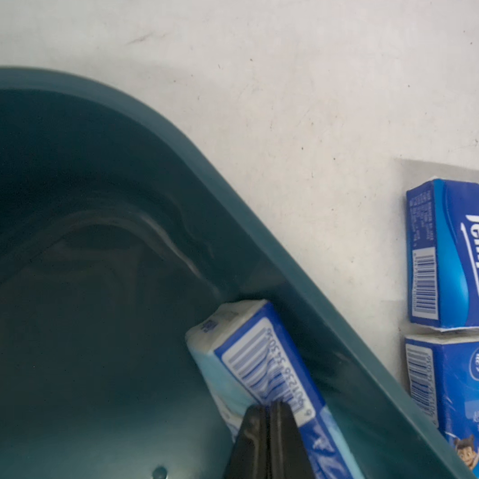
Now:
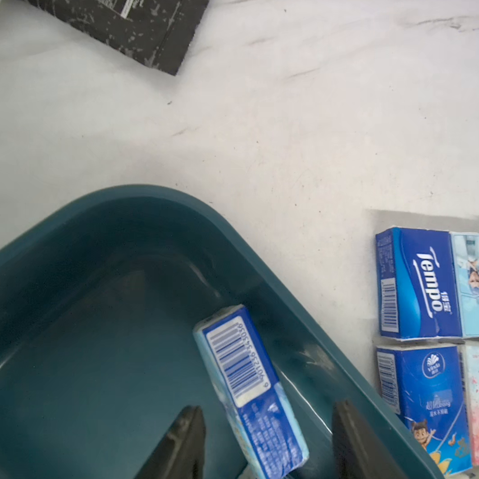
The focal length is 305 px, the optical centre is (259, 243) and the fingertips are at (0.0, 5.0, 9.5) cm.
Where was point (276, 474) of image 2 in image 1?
out of view
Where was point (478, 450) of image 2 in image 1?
out of view
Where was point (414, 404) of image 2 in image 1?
[457, 415]
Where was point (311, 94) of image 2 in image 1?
[326, 0]
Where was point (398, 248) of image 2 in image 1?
[441, 207]
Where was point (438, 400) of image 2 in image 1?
out of view
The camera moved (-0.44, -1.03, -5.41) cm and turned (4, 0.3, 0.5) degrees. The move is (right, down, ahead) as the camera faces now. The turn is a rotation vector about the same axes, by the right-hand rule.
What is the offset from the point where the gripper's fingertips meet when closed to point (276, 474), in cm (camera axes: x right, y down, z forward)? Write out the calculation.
Same point in image 1: out of view, so can't triangulate
Depth ≈ 14.1 cm
Right of the camera ≈ 0.8 cm
Down from the camera ≈ 10.0 cm
From the fingertips = (right, down, depth) − fingertips = (0.8, 10.0, 14.1) − (0.0, 5.0, 9.5) = (0.8, 5.0, 4.6) cm
Is that point where the fingertips would close? no
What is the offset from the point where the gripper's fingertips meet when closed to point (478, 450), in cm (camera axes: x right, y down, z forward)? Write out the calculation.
Same point in image 1: out of view, so can't triangulate
Depth ≈ 20.0 cm
Right of the camera ≈ 14.4 cm
Down from the camera ≈ 12.8 cm
From the fingertips = (right, down, depth) − fingertips = (14.4, 12.8, 20.0) − (0.0, 5.0, 9.5) = (14.4, 7.8, 10.5) cm
Is that point where the fingertips would close? no
